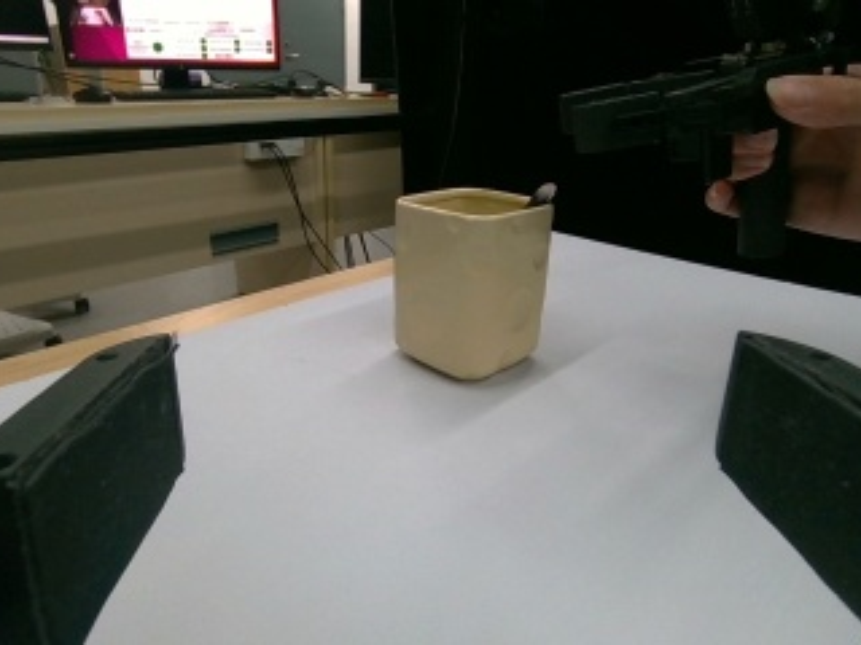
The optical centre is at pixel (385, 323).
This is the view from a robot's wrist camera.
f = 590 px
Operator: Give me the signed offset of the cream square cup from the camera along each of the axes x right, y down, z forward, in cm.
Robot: (5.1, -4.8, 33.4)
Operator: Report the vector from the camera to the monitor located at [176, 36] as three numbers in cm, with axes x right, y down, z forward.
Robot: (-59.0, -80.6, 163.3)
